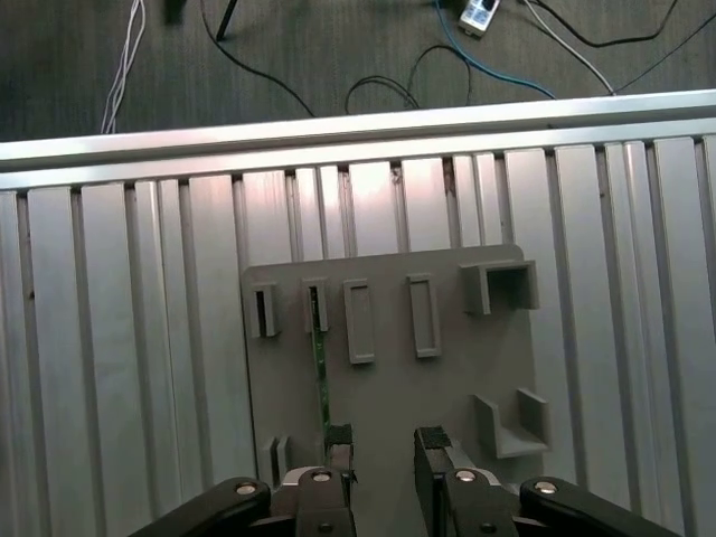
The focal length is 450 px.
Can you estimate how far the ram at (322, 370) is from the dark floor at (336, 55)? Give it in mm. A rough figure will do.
Approximately 1088 millimeters.
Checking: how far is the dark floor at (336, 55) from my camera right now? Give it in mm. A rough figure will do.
I'd estimate 1180 millimeters.
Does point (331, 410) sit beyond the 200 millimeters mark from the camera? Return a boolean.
true
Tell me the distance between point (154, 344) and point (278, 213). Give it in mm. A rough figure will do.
About 132 millimeters apart.
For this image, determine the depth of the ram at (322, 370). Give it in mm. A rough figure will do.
The camera is 312 millimeters from the ram at (322, 370).
